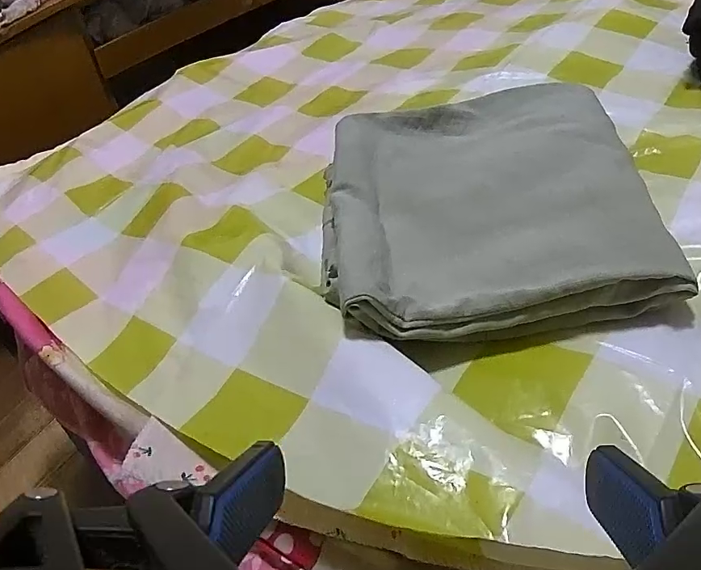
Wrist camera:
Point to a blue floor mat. I can't tell, because I don't see any blue floor mat.
Identify the one closer to the camera: the surface at (538, 386) or the green pants at (494, 213). Tell me briefly. The surface at (538, 386) sits closer.
Who's closer to the camera, the surface at (574, 323) or the surface at (104, 451)? Tell me briefly. The surface at (574, 323) is closer to the camera.
